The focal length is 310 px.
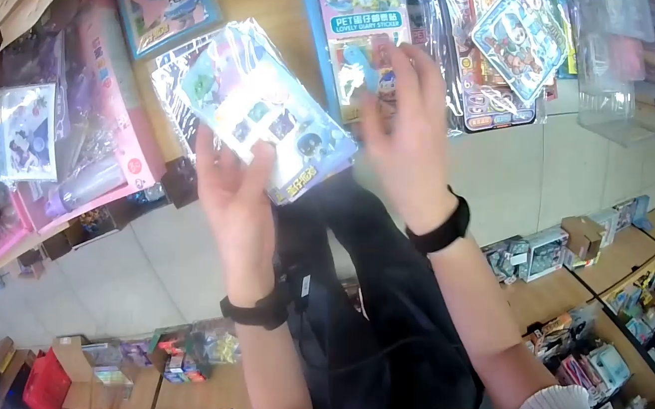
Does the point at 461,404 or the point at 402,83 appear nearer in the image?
the point at 402,83

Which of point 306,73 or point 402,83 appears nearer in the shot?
point 402,83

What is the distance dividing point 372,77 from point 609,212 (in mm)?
2026

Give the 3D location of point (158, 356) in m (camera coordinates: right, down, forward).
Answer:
(-0.829, 0.712, 1.191)

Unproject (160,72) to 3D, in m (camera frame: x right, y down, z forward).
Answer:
(-0.167, -0.138, 0.258)

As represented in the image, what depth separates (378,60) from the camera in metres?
0.262

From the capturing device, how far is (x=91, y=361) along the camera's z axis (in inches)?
46.40

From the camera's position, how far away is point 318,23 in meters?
0.242

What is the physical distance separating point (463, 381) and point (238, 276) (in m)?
0.340

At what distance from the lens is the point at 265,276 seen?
27.1 cm

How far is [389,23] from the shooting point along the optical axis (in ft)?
0.799

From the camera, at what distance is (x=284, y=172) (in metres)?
0.260

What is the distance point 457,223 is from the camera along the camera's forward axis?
0.802 feet

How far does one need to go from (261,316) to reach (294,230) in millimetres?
351

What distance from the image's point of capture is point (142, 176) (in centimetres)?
26.8

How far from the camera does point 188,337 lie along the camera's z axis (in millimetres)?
1203

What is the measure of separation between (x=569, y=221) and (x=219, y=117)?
179.8 centimetres

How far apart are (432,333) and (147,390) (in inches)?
60.82

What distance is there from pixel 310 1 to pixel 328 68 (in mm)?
68

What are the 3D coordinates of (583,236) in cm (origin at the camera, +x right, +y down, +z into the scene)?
(141.9, 13.8, 126.0)
